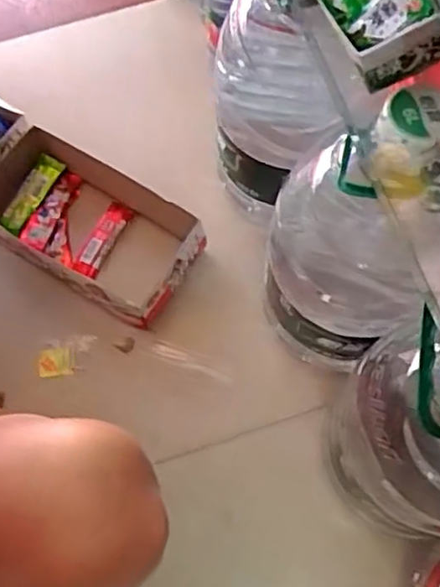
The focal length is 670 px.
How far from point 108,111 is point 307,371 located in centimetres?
41.4

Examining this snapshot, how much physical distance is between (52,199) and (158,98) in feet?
0.630

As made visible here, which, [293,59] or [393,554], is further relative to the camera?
[393,554]

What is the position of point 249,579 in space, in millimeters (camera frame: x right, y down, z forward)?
(29, 281, 662)

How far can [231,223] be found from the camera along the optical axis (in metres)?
0.797

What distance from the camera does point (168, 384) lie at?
739 millimetres

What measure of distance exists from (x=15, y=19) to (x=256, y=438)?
658 millimetres

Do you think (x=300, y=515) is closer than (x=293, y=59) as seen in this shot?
No

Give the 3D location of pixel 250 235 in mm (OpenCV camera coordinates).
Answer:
(36, -69, 794)

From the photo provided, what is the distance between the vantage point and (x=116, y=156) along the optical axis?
0.821 metres

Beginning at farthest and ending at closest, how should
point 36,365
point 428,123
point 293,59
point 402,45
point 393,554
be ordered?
point 36,365 → point 393,554 → point 293,59 → point 428,123 → point 402,45

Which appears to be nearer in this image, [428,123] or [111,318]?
[428,123]

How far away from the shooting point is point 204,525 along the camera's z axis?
0.682m

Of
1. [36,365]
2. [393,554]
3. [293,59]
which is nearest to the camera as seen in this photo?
[293,59]

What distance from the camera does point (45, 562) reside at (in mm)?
330

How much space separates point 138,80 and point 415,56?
1.780 ft

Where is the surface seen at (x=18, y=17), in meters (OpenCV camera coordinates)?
(-0.280, -0.383, 0.930)

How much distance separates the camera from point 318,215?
57.2cm

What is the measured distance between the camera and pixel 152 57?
894 mm

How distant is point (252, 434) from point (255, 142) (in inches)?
11.94

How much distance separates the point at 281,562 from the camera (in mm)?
667

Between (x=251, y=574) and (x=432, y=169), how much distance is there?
0.431 metres

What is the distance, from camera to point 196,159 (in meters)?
0.822
